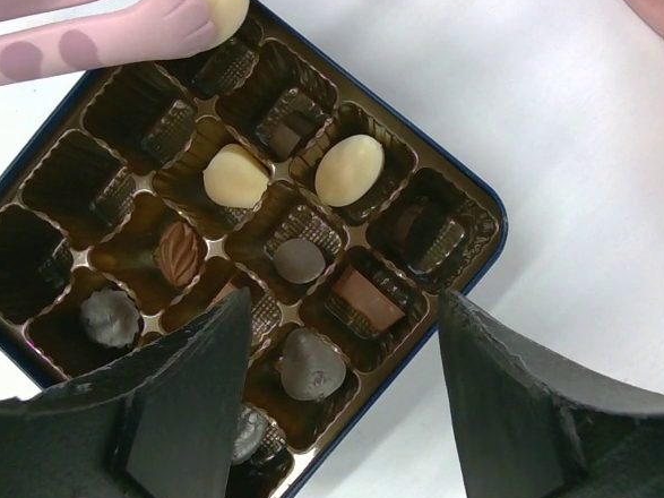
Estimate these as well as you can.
Query: does the cream-white chocolate near (210, 1) sit closer to the lens than the spot at (232, 408) does
Result: No.
Query: Checking: how far is the spot at (169, 92) from my camera right now (meters)? Tell me briefly.
Result: The depth of the spot at (169, 92) is 0.250 m.
Query: Depth order question: does the spot at (343, 303) come after the spot at (464, 172) going away from the camera?
Result: Yes.
Query: Which is nearer to the camera, would you say: the spot at (127, 479) or the spot at (497, 39)? Answer in a sentence.
Result: Weighing the spot at (127, 479) against the spot at (497, 39) for camera distance, the nearer is the spot at (127, 479).
Query: How far do you reckon the cream-white chocolate near (210, 1) is from the spot at (497, 39) (meters)? Answer in a sentence.
Result: Measured point to point, the cream-white chocolate near (210, 1) and the spot at (497, 39) are 0.157 m apart.
